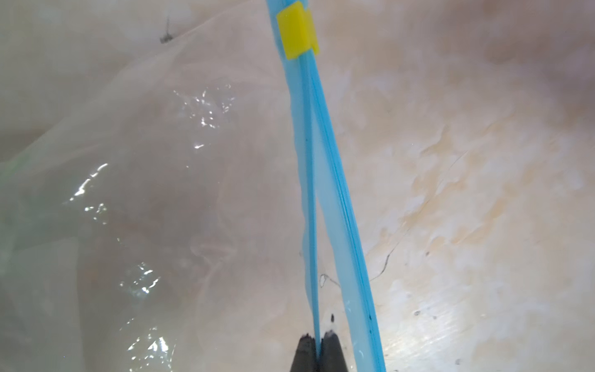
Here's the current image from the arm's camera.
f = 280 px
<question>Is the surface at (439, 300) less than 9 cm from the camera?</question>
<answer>no</answer>
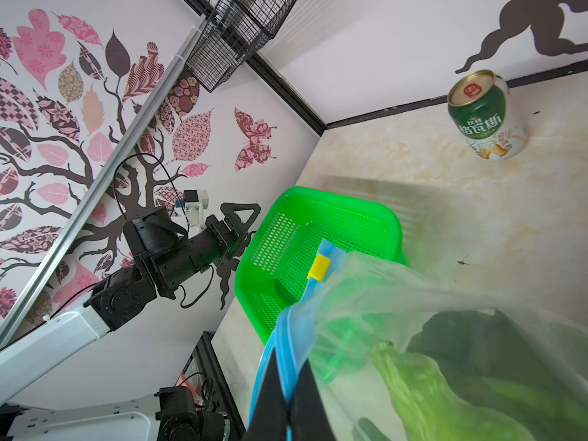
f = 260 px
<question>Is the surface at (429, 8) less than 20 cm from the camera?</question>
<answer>no</answer>
